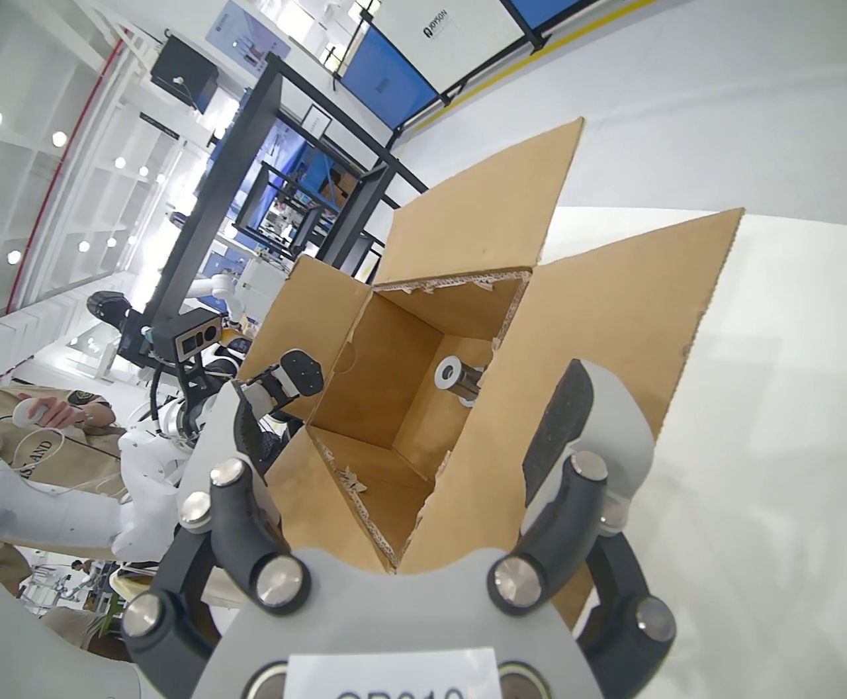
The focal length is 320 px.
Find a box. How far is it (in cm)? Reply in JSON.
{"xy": [596, 320], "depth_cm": 14.5}
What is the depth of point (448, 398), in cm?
47.5
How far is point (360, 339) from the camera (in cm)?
49.9
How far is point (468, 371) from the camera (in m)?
0.391
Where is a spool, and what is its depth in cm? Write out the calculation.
Location: (449, 375)
Endpoints: (451, 392), (466, 364)
Apparent size = sqrt((466 - 451)**2 + (392 - 364)**2) = 32 px
True size ~ 4.0 cm
Depth = focal length * true size / apparent size = 320 * 4.0 / 32 = 40.0 cm
